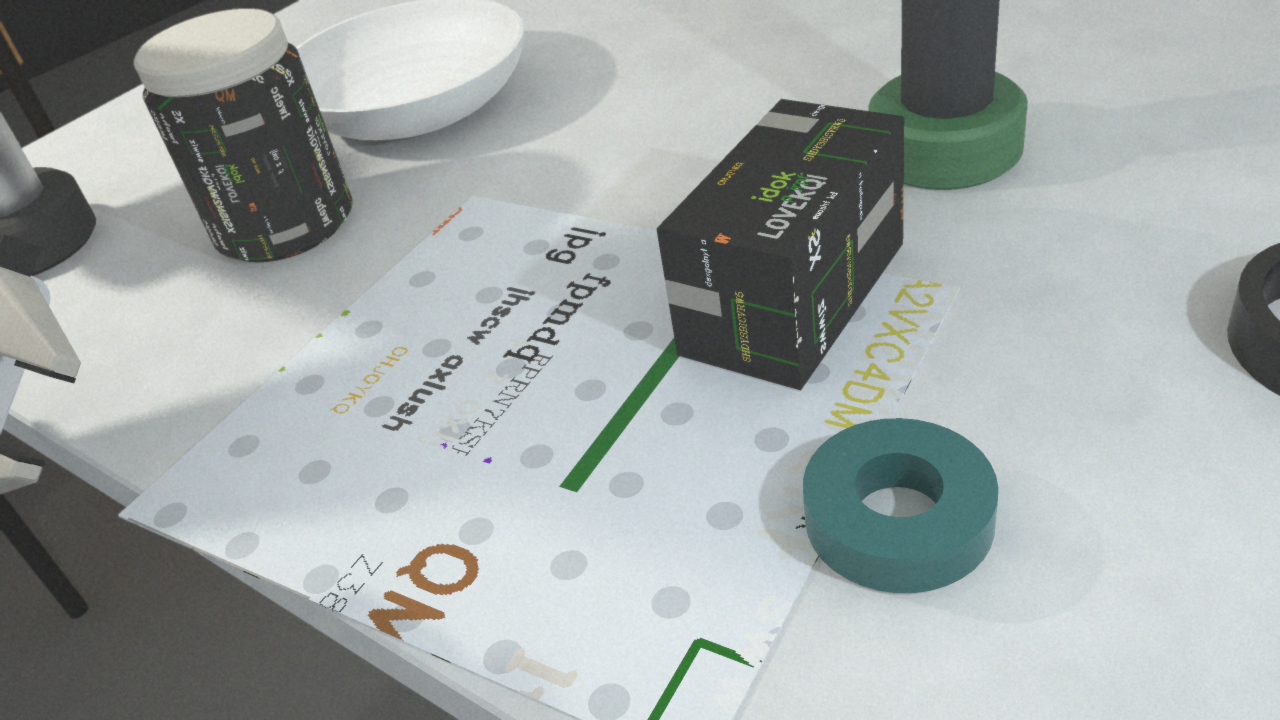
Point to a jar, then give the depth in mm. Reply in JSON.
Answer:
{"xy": [245, 134], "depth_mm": 570}

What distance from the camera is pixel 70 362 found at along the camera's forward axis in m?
0.346

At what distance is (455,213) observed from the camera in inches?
24.92

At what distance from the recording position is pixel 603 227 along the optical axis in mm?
598

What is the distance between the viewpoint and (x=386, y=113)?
661mm

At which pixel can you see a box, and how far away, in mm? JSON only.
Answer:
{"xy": [785, 240], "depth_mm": 437}

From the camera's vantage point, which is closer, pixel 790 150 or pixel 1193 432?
pixel 1193 432

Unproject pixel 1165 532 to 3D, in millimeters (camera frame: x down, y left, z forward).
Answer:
(62, -189, 392)

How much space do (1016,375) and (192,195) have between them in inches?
17.45

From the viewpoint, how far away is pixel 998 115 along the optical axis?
56.1cm

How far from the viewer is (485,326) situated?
21.45 inches

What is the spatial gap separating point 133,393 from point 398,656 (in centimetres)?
23.9

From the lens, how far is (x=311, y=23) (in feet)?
2.967

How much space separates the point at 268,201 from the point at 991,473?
407 millimetres

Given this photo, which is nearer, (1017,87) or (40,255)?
(1017,87)

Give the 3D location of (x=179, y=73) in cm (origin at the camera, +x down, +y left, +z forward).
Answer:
(-14.4, 23.2, 54.8)

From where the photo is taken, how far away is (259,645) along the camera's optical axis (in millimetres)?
1484

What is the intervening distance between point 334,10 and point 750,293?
0.618 meters

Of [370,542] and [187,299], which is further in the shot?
[187,299]
